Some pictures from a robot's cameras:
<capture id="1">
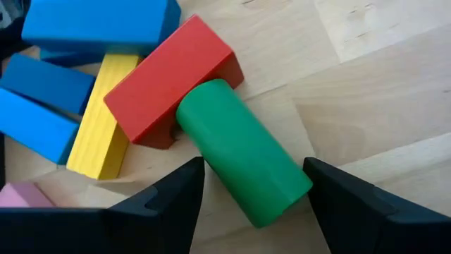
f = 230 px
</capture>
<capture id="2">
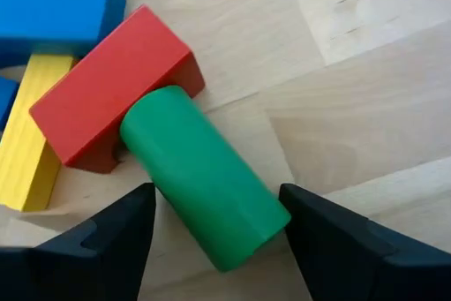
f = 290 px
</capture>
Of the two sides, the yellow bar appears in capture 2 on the left.
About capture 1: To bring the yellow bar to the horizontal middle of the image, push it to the right.
